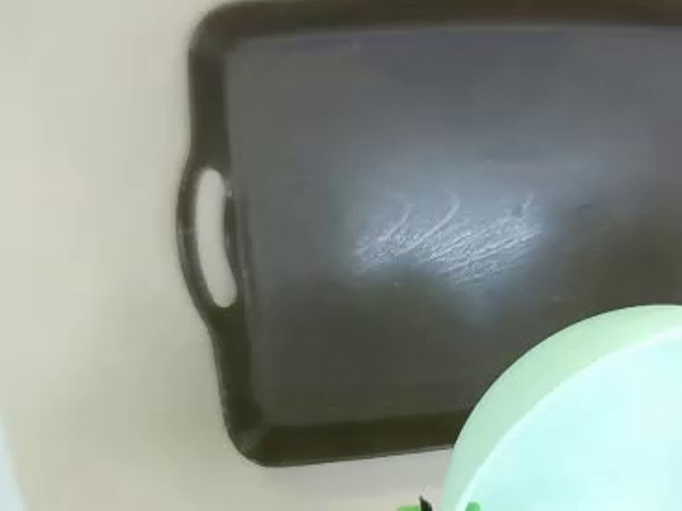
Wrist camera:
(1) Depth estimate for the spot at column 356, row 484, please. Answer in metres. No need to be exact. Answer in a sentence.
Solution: In camera coordinates, the spot at column 356, row 484 has a depth of 0.44 metres.
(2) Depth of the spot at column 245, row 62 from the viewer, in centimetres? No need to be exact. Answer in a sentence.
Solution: The camera sees the spot at column 245, row 62 at a depth of 42 centimetres.
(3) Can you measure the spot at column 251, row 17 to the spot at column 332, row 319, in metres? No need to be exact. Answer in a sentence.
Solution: As the crow flies, the spot at column 251, row 17 to the spot at column 332, row 319 is 0.20 metres.
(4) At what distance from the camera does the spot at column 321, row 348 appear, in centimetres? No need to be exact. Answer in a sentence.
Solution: From the viewpoint of this photo, the spot at column 321, row 348 is 43 centimetres away.
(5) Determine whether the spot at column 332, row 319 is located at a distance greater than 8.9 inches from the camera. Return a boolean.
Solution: True
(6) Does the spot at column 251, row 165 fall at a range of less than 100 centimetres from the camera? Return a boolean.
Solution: True
